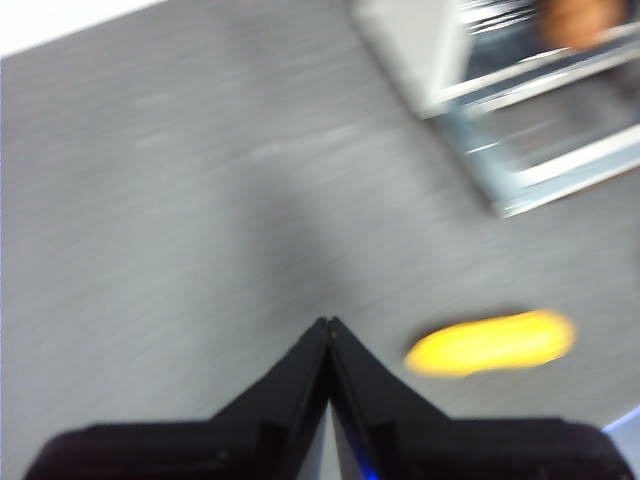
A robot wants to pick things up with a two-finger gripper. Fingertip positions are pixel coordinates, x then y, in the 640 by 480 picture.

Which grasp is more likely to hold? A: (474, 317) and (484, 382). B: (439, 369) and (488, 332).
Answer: A

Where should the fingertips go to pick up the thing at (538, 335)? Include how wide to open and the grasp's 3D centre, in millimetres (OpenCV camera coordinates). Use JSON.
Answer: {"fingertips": [[470, 315], [488, 383]], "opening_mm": 63, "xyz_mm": [141, 100, 423]}

